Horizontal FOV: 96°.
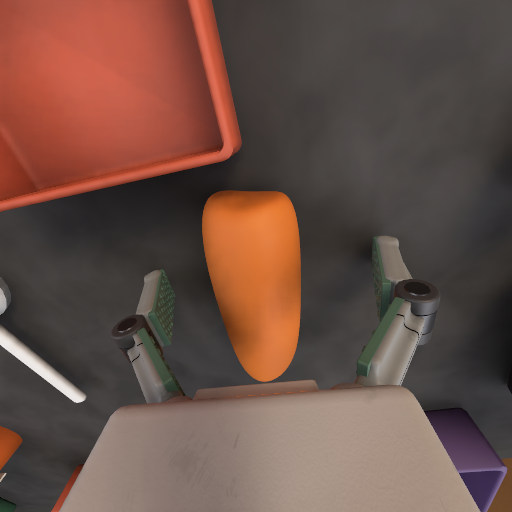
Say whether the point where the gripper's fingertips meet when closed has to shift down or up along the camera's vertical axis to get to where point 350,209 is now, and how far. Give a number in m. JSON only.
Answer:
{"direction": "up", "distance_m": 0.037}

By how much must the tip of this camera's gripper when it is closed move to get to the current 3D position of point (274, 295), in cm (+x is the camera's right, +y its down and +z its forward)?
(0.3, 1.1, -4.3)

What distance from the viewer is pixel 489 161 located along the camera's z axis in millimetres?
126

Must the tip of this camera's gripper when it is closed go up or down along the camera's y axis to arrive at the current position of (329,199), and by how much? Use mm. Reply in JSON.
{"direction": "up", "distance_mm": 43}

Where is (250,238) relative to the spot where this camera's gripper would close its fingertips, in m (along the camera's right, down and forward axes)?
(-0.009, -0.016, -0.055)

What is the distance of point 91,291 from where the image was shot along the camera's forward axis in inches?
7.14

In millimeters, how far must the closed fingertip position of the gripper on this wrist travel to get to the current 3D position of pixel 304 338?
82

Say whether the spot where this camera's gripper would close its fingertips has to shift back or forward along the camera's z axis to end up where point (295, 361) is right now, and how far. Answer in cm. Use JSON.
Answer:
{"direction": "forward", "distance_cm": 5.4}

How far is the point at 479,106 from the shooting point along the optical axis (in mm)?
114

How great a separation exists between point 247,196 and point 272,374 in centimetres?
11.0

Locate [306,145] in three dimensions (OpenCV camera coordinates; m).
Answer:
(0.028, -0.061, 0.126)

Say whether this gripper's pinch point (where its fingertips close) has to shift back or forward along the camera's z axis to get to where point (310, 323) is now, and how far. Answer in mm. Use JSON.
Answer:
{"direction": "forward", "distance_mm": 31}

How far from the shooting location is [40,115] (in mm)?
120

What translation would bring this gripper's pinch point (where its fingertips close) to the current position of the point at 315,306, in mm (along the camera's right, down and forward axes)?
(40, 31, 22)

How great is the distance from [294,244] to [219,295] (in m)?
0.050

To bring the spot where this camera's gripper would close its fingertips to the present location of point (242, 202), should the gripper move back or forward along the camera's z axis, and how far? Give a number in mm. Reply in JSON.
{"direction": "back", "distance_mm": 45}

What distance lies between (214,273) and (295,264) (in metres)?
0.043

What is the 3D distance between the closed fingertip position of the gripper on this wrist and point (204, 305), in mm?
63

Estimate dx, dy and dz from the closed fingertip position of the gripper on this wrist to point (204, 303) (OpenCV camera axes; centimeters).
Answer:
(-4.8, 2.9, 2.5)

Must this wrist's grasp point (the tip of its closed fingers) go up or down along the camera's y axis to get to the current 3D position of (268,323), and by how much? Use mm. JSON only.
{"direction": "down", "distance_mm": 27}
